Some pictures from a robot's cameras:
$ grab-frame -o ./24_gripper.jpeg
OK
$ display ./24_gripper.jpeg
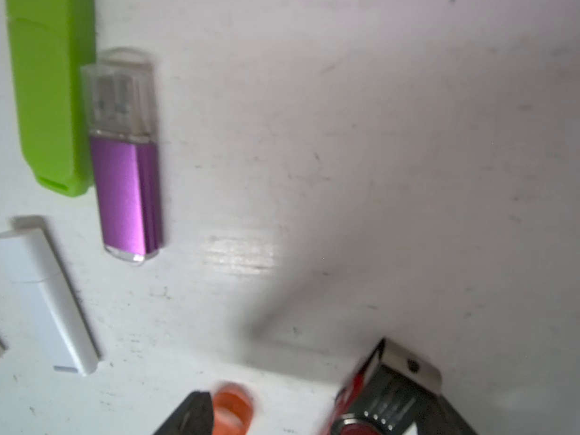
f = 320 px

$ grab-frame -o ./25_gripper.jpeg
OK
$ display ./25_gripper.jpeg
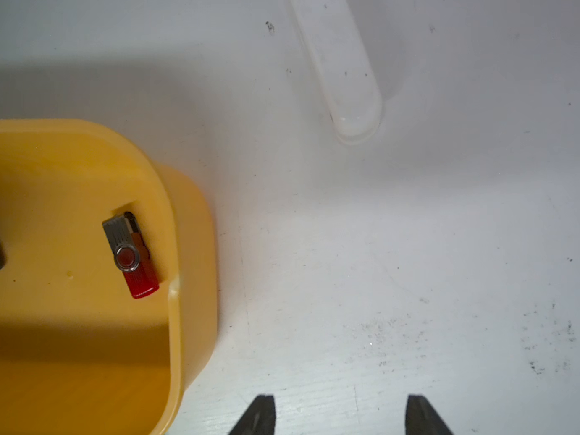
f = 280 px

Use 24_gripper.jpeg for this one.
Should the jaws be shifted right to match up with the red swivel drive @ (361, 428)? Yep
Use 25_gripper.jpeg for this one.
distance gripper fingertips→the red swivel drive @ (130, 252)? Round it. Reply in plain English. The fingertips are 17 centimeters from the red swivel drive @ (130, 252).
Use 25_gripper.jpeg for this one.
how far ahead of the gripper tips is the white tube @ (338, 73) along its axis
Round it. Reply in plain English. Looks like 11 centimeters.
